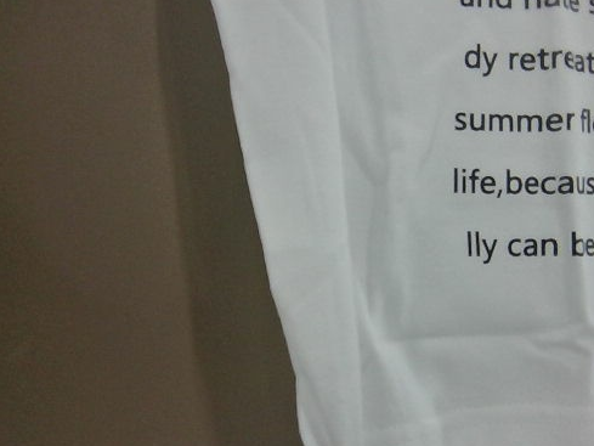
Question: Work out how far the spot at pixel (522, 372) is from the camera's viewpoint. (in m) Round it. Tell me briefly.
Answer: About 0.21 metres from the camera.

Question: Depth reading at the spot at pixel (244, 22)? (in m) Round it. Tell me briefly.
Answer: Estimated at 0.17 metres.

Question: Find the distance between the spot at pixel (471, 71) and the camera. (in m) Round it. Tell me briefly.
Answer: I'd say 0.20 metres.

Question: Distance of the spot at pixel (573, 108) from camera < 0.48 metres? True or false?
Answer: True

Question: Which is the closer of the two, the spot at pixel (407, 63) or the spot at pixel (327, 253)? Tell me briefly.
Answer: The spot at pixel (327, 253) is in front.

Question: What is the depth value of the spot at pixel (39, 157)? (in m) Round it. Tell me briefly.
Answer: 0.18 metres.

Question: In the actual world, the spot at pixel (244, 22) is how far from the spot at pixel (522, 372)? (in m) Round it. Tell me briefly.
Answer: It comes to 0.16 metres.

